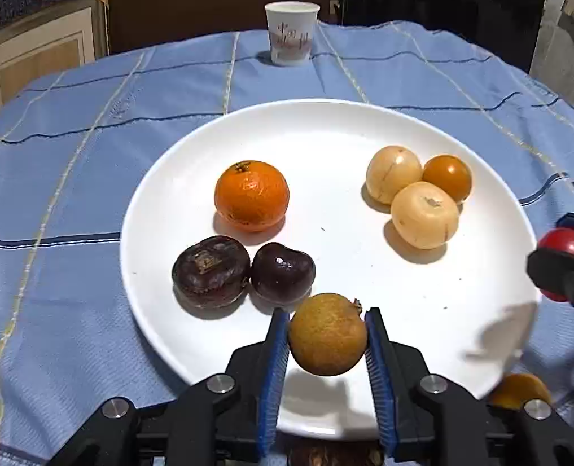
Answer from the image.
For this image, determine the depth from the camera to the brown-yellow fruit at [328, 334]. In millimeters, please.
102 mm.

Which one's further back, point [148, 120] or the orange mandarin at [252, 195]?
Point [148, 120].

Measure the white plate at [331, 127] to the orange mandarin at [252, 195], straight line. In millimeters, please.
120 mm.

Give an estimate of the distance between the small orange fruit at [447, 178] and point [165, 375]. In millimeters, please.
212 mm.

